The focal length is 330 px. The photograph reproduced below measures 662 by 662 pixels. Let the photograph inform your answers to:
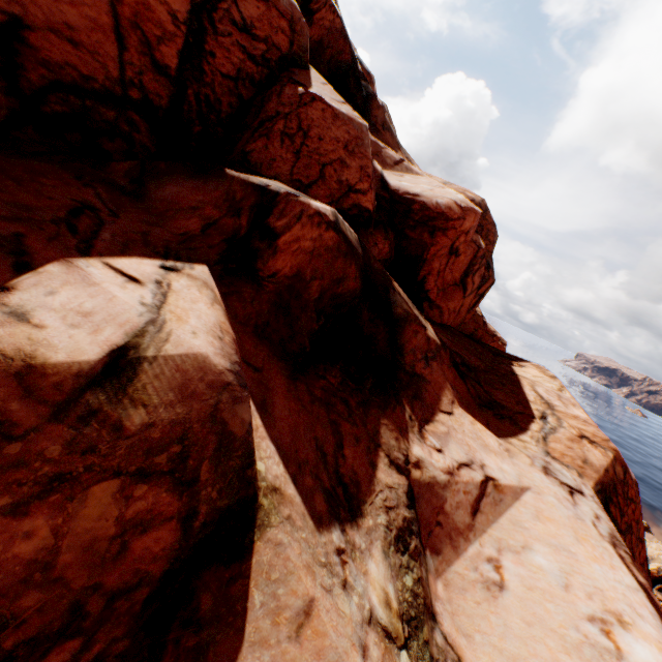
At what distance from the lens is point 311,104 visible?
1113cm

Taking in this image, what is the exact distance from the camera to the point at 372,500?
661 centimetres

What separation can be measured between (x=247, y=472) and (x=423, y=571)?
429 cm

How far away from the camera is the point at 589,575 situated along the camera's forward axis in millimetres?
7418

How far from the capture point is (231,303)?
734 centimetres

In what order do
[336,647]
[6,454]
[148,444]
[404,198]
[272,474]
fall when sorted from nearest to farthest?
1. [6,454]
2. [148,444]
3. [336,647]
4. [272,474]
5. [404,198]

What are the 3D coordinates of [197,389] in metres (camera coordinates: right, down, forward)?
(-1.76, 0.77, 4.34)

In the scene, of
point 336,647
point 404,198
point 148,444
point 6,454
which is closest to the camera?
point 6,454

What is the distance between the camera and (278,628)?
4023 mm

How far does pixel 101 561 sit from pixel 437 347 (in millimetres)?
10295

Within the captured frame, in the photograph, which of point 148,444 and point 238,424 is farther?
point 238,424

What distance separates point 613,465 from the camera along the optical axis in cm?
1132

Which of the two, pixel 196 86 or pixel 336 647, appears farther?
pixel 196 86

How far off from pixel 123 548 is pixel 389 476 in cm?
516

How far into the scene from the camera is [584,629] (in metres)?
6.57

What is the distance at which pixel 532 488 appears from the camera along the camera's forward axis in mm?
9188

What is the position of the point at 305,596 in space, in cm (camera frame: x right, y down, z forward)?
(-33, 342, 427)

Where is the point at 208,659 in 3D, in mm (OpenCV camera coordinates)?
(-1381, 3699, 3729)

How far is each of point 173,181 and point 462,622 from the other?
441 inches

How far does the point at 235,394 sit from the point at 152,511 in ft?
5.33

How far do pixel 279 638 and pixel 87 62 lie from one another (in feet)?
45.1

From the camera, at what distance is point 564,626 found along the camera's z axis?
659cm

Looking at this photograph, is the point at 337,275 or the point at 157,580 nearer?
the point at 157,580
